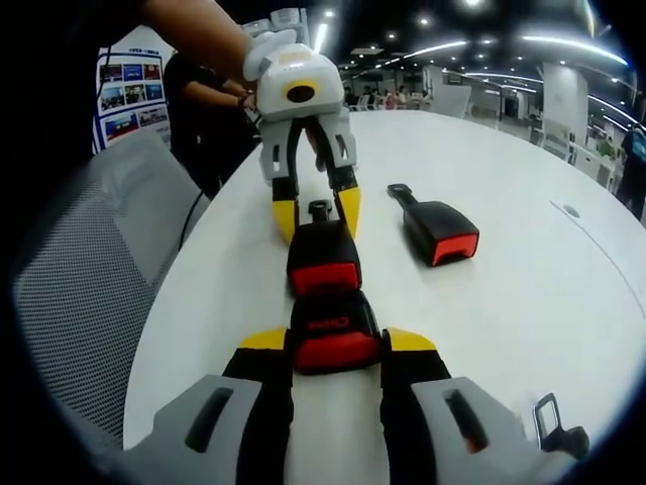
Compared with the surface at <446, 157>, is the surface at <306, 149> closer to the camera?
No
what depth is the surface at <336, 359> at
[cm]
10.1 centimetres
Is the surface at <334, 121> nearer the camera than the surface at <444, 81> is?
Yes
